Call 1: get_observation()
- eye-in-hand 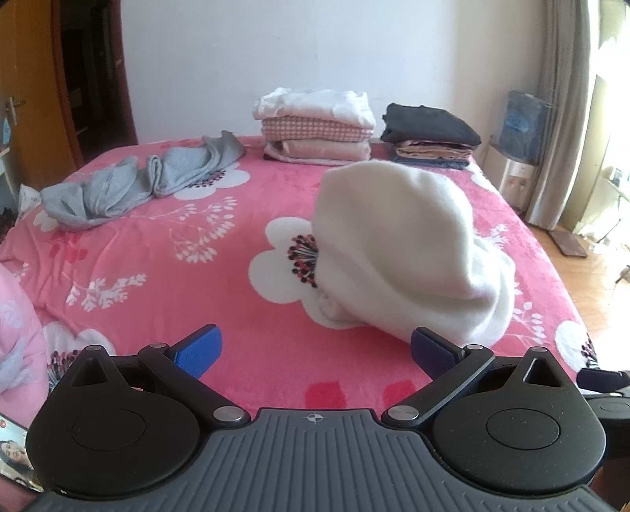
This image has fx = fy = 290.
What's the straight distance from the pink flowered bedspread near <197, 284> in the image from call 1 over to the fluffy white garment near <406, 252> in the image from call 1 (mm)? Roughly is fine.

I'd say 293 mm.

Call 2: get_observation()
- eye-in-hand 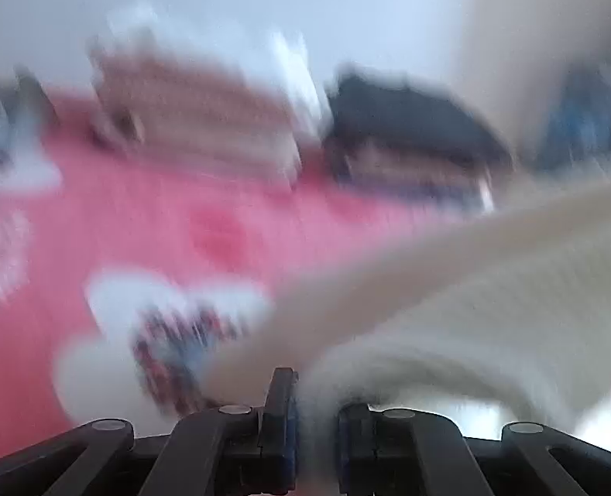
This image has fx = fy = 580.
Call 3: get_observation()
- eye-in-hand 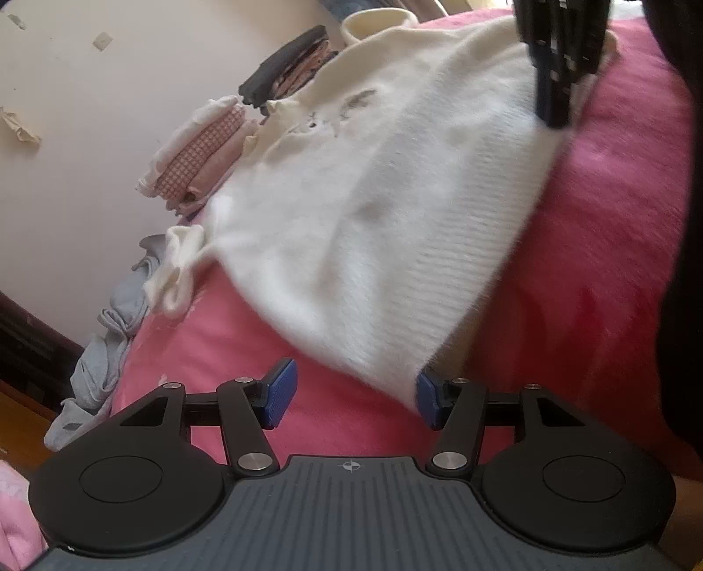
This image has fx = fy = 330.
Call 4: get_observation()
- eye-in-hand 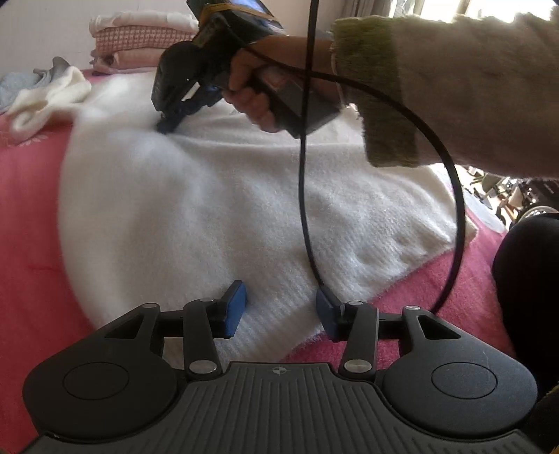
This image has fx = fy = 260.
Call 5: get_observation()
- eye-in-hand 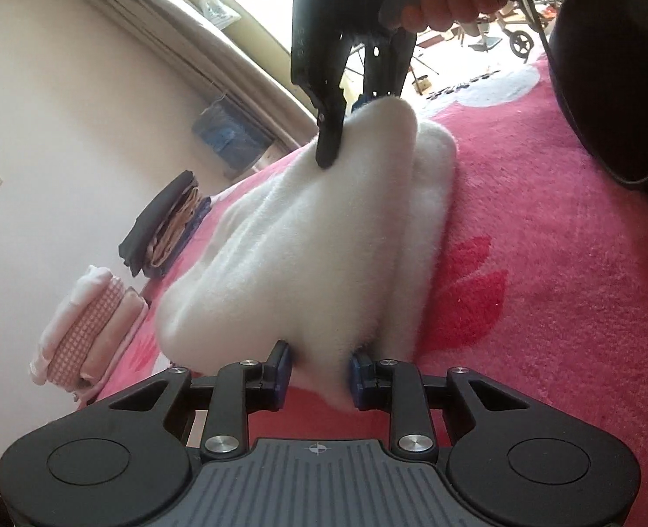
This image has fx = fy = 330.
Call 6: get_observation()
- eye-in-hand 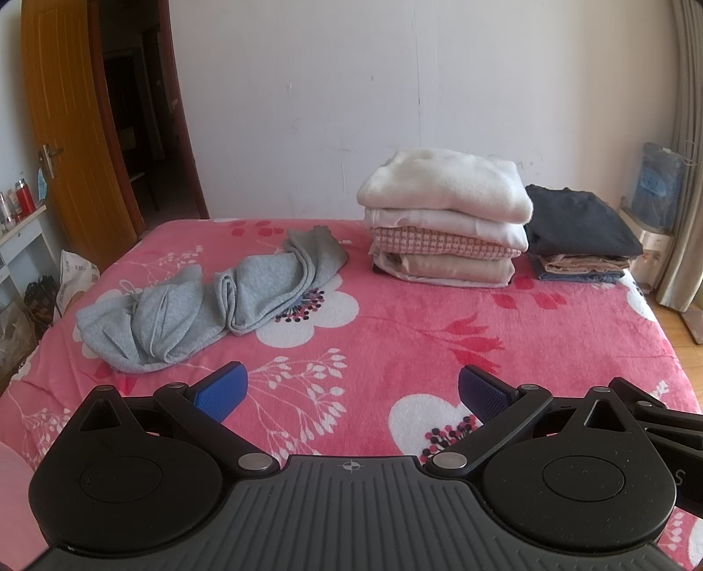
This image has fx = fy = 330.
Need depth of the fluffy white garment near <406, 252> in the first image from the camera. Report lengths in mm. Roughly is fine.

Depth: 312 mm.

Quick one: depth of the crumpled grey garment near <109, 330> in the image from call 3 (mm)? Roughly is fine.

Close to 524 mm.

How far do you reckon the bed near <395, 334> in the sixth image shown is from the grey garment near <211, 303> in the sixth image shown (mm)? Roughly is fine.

~335 mm

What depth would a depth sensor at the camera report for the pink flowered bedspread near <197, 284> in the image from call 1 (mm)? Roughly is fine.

Depth: 411 mm.

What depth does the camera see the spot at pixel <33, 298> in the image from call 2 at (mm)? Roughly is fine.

Around 459 mm.

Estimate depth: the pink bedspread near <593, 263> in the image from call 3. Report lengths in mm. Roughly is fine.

About 133 mm from the camera.

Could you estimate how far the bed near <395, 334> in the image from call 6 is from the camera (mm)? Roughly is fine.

539 mm or so.

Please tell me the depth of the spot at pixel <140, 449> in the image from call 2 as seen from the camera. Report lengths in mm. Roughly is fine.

Its depth is about 90 mm.

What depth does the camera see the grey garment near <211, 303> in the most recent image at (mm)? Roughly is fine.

About 564 mm from the camera.

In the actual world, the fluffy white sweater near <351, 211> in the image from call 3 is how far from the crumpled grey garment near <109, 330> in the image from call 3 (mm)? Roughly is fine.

It comes to 571 mm.

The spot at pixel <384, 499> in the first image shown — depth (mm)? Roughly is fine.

Somewhere near 37 mm.

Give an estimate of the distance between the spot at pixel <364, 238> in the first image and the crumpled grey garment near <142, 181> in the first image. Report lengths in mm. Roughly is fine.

Straight line: 559 mm.

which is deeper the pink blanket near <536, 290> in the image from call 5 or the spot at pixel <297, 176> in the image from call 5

The spot at pixel <297, 176> in the image from call 5 is deeper.

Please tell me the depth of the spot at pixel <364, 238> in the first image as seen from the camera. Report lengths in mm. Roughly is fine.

It's 350 mm away.

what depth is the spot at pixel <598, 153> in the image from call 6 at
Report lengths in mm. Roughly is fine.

Maybe 1125 mm.

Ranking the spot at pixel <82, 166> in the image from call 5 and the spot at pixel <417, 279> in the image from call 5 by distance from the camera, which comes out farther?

The spot at pixel <82, 166> in the image from call 5 is more distant.

